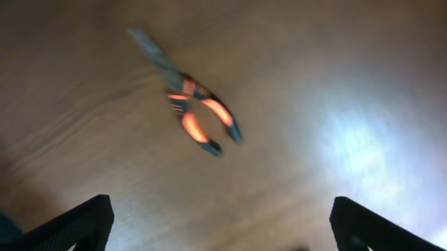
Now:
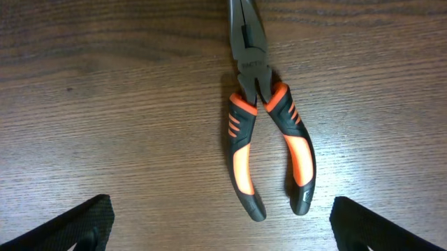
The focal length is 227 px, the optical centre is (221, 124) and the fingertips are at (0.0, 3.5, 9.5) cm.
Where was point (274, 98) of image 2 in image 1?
[189, 87]
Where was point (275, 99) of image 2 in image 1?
[189, 87]
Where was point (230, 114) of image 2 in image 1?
[172, 104]
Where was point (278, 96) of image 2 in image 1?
[190, 85]
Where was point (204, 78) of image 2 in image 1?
[155, 94]
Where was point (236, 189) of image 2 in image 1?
[197, 142]
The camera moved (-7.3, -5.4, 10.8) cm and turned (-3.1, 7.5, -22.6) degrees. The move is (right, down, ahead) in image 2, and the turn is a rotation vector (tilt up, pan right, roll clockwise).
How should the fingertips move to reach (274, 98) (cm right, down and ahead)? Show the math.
Match in image 1: (189, 87)
Lens distortion: small
With the camera's turn undone = (189, 87) rotated by (3.1, -7.5, 22.6) degrees = (178, 58)
Parallax in x = 178 - 274 = -96 px
Pixels from centre = 178 - 221 = -43 px
Depth = (focal length · move right - pixels from centre · move ahead) / parallax = (227 · (-7.3) - (-43) · 10.8) / (-96) = (-1657.1 - (-464.4)) / (-96) = -1192.7 / (-96) = 12.4 cm
Right of the camera = (x - centre x) · depth / focal length = (274 - 221) · 12.4 / 227 = 2.9 cm
Down from the camera = (y - centre y) · depth / focal length = (98 - 124) · 12.4 / 227 = -1.4 cm
From the fingertips = (right, down, depth) - fingertips = (2.9, -1.4, 12.4) - (0.0, 3.5, 9.5) = (2.9, -4.9, 2.9) cm
Between the fingers? no
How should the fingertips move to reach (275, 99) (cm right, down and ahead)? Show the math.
Match in image 1: (189, 87)
Lens distortion: small
With the camera's turn undone = (189, 87) rotated by (3.1, -7.5, 22.6) degrees = (178, 58)
Parallax in x = 178 - 275 = -97 px
Pixels from centre = 178 - 221 = -43 px
Depth = (focal length · move right - pixels from centre · move ahead) / parallax = (227 · (-7.3) - (-43) · 10.8) / (-97) = (-1657.1 - (-464.4)) / (-97) = -1192.7 / (-97) = 12.3 cm
Right of the camera = (x - centre x) · depth / focal length = (275 - 221) · 12.3 / 227 = 2.9 cm
Down from the camera = (y - centre y) · depth / focal length = (99 - 124) · 12.3 / 227 = -1.4 cm
From the fingertips = (right, down, depth) - fingertips = (2.9, -1.4, 12.3) - (0.0, 3.5, 9.5) = (2.9, -4.9, 2.8) cm
Between the fingers? no
